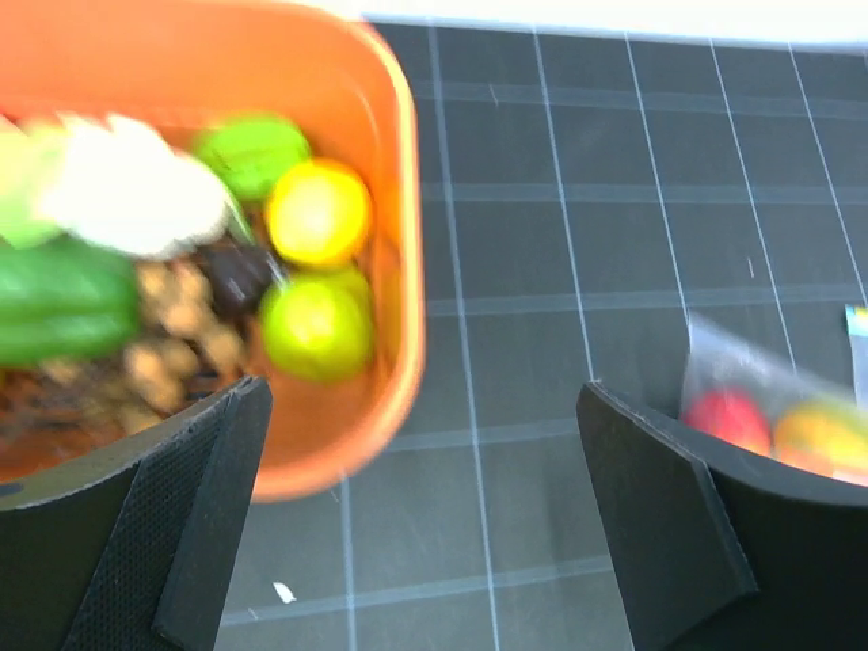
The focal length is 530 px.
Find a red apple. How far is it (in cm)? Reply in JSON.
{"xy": [727, 414], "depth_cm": 40.0}
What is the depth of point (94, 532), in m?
0.072
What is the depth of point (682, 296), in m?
0.495
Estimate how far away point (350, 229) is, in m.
0.369
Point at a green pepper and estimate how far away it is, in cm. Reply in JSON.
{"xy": [68, 292], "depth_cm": 28.7}
